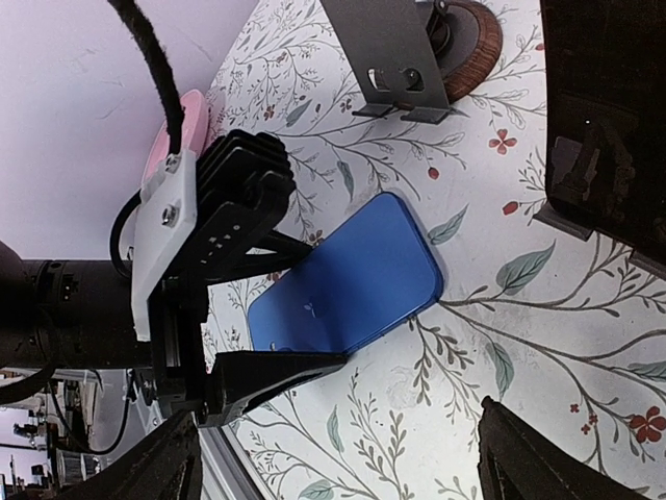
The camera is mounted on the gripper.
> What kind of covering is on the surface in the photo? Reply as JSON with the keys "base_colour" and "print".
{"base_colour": "white", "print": "floral"}
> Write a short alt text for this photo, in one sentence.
A black robotic gripper reaches around a flat blue object on a tabletop.
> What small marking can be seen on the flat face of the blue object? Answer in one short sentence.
It has a small, darker mark that looks like a sprout or little plant.
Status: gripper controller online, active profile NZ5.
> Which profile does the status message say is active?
Profile NZ5
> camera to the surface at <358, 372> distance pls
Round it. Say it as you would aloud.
Seven inches
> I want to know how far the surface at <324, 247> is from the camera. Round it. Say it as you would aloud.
Nine inches
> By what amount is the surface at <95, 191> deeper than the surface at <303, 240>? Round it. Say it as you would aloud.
Ten inches
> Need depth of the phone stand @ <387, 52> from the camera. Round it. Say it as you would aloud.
Seven inches
